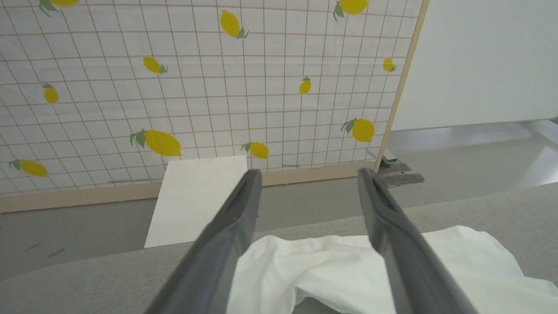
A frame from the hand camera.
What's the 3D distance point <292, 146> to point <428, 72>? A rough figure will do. ~61 cm
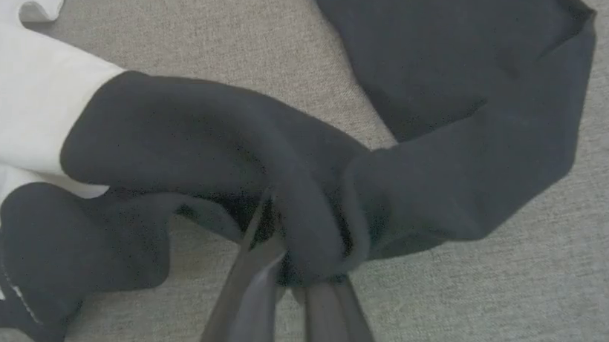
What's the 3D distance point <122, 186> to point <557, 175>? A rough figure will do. ~17 cm
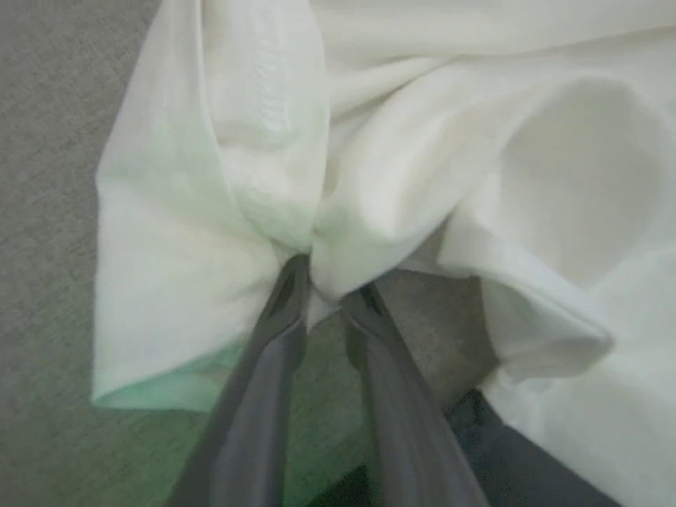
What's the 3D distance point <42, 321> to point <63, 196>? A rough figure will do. ~4 cm
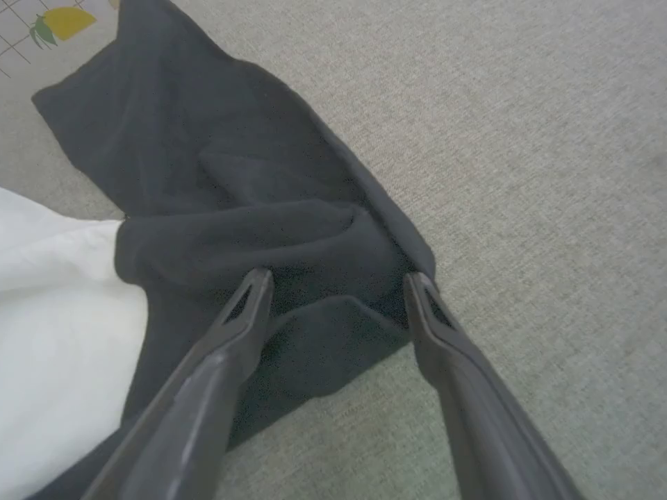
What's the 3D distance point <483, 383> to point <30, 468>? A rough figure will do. ~16 cm
